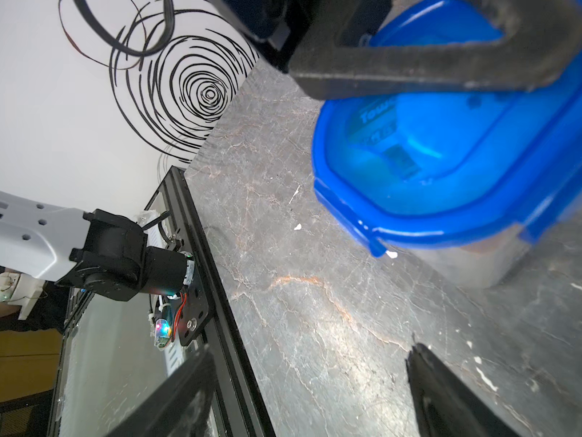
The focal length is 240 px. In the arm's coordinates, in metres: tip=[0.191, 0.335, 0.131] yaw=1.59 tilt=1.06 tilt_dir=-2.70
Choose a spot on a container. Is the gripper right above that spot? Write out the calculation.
Container: at (449, 176)
Where the gripper would land: (409, 353)
Offset right in the picture ≈ 0.061 m
Offset up in the picture ≈ 0.042 m
Picture right, in the arm's axes = (cos(yaw), sin(yaw)) = (cos(1.59), sin(1.59)) = (-0.019, 1.000)
Picture up, in the arm's axes = (-sin(yaw), cos(yaw)) = (-1.000, -0.019)
Move = offset right × picture right + offset up × picture up = 0.061 × (-0.019, 1.000) + 0.042 × (-1.000, -0.019) = (-0.043, 0.060) m
Goal = tip + move = (0.191, 0.335) + (-0.043, 0.060) = (0.148, 0.395) m
Distance to move = √((-0.043)² + 0.060²) = 0.074 m
Lined up (within 0.02 m)? 0.074 ≥ 0.02, so no
